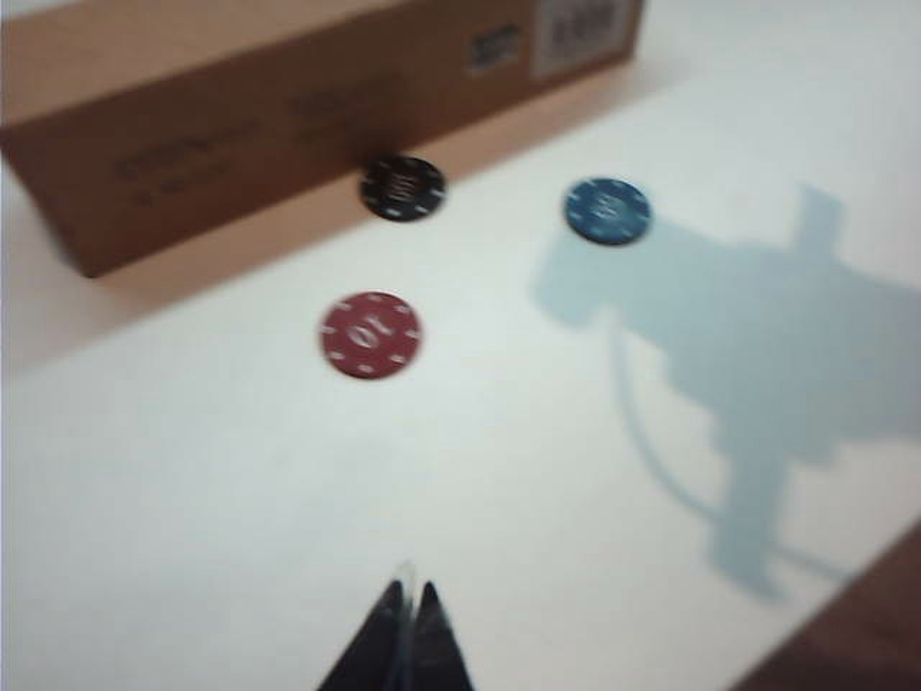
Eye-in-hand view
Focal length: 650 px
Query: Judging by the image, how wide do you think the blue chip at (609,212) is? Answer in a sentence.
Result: The physical width of the blue chip at (609,212) comes out to 3.7 cm.
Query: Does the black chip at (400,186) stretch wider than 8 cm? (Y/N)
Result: N
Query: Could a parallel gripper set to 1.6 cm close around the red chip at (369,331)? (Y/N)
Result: N
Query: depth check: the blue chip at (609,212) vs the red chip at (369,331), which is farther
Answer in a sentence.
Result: In terms of distance to the camera, between the blue chip at (609,212) and the red chip at (369,331) the larger belongs to the blue chip.
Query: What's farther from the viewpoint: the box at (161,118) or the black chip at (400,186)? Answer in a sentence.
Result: For the box at (161,118) versus the black chip at (400,186), the deeper object is the black chip.
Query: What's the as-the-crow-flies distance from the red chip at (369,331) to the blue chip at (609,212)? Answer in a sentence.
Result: The distance separating the red chip at (369,331) and the blue chip at (609,212) is roughly 11.9 cm.
